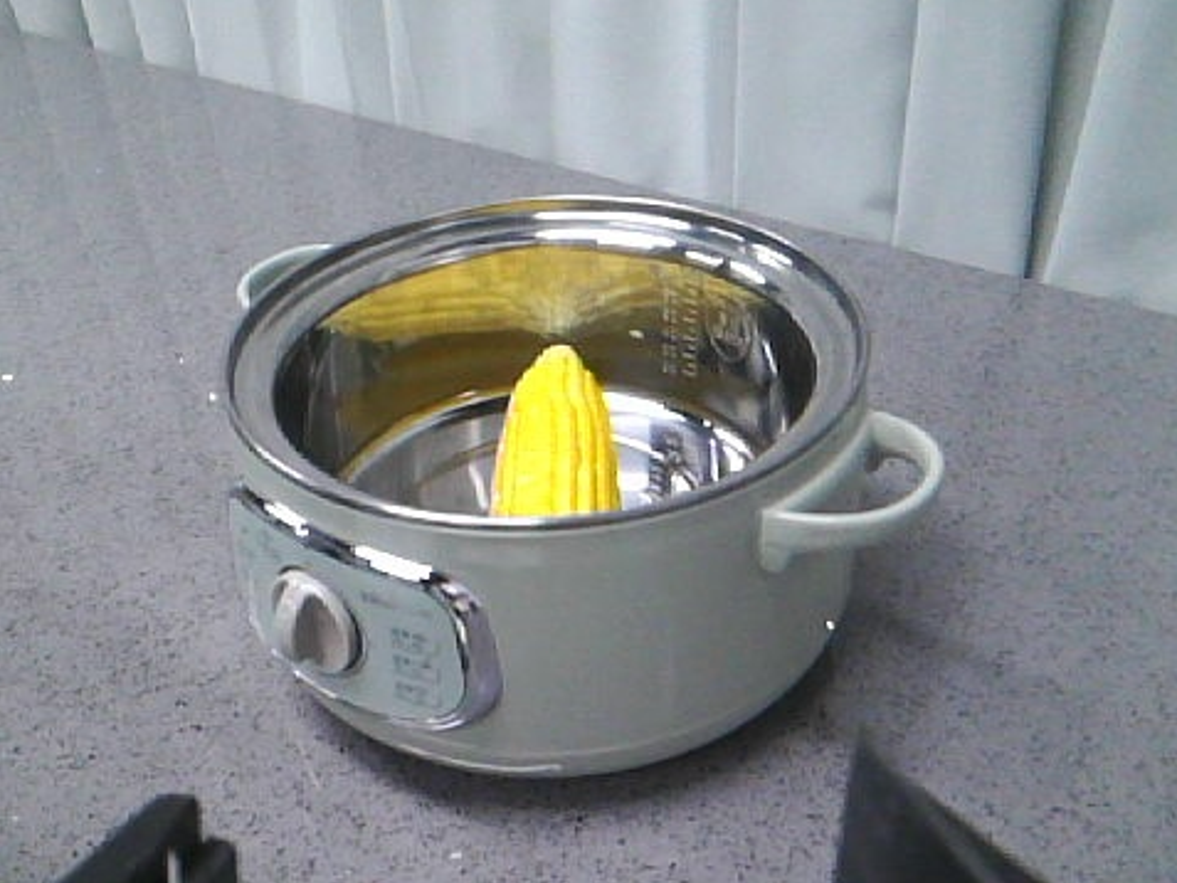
Can I get the width of the pot at (600, 642), in millimetres? Format: JSON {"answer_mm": 235}
Pick the nearer of the pot at (600, 642) and the corn at (556, 469). Format: JSON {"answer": "pot"}
How long would a straight line from the pot at (600, 642) to the corn at (556, 469) be, in millimetres? Format: JSON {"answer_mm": 91}
